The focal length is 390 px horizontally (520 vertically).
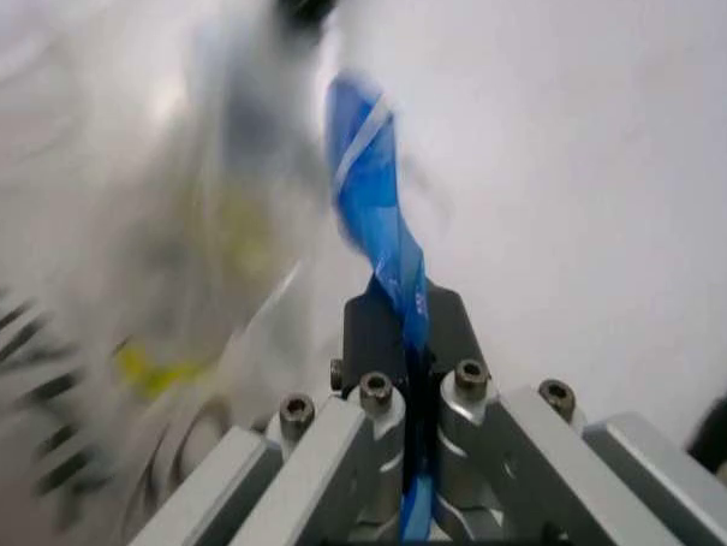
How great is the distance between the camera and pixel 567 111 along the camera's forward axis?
0.368m

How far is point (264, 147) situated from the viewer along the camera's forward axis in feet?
1.268

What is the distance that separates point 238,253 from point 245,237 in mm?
15

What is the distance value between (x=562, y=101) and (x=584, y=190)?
0.067 metres

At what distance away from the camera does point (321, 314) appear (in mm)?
389

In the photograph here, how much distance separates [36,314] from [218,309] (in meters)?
0.174

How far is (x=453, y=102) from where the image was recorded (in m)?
0.383

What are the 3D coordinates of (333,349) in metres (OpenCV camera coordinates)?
(-0.031, 0.058, 0.392)

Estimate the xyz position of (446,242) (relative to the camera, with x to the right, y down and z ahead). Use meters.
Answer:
(0.086, -0.024, 0.409)

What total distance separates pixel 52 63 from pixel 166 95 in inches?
5.83

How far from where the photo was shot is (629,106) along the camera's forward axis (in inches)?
14.16

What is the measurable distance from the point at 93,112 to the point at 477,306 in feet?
1.535

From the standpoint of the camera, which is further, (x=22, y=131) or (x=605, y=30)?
(x=22, y=131)

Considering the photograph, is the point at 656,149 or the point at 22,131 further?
the point at 22,131

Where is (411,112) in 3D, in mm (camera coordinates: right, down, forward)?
(47, -119, 391)

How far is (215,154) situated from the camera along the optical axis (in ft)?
1.326

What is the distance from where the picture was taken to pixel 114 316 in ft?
1.322

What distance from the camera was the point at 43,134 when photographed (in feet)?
1.497

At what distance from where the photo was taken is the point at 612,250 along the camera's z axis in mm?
386

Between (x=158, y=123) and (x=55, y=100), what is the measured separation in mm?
136
